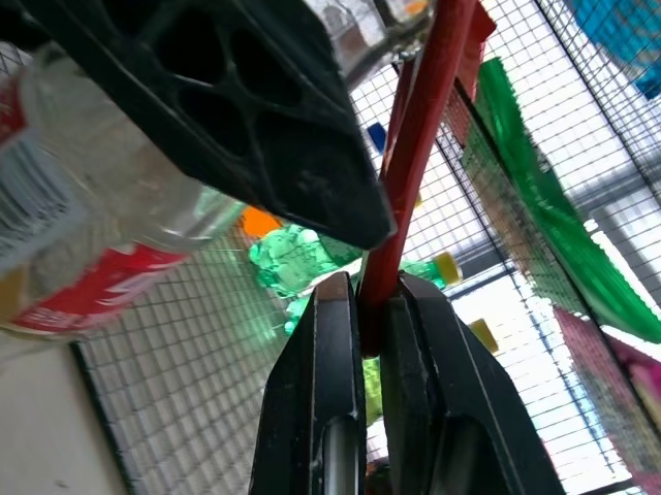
more remote of the surface at (x=643, y=370) and the red bottle opener near (x=418, y=135): the surface at (x=643, y=370)
more remote of the surface at (x=230, y=183) and the surface at (x=57, y=473): the surface at (x=57, y=473)
the surface at (x=398, y=353) depth estimate: 70 mm
the surface at (x=384, y=169) camera range: 82 mm
